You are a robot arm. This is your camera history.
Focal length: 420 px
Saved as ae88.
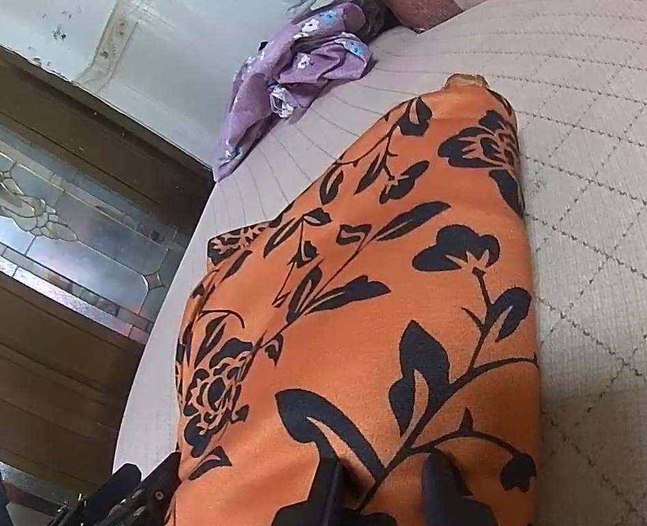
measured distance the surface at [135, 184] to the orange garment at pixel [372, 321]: 120.2 cm.
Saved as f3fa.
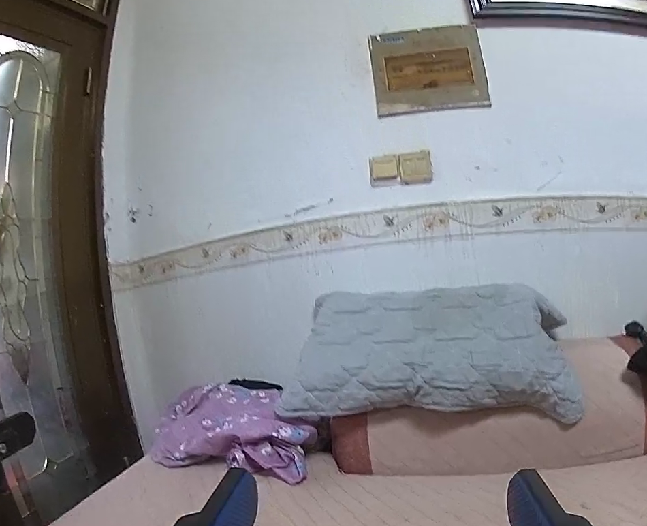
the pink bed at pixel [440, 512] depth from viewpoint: 61.8 cm.
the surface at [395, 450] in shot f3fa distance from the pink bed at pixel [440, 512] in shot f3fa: 21.3 cm.
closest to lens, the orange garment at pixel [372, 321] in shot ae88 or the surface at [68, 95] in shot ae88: The orange garment at pixel [372, 321] in shot ae88.
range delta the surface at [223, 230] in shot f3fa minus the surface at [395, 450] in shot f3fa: 51.2 cm.
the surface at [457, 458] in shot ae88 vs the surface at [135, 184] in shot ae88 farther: The surface at [135, 184] in shot ae88.
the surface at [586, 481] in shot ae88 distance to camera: 10.2 cm.
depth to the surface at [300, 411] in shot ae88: 13.4 cm.
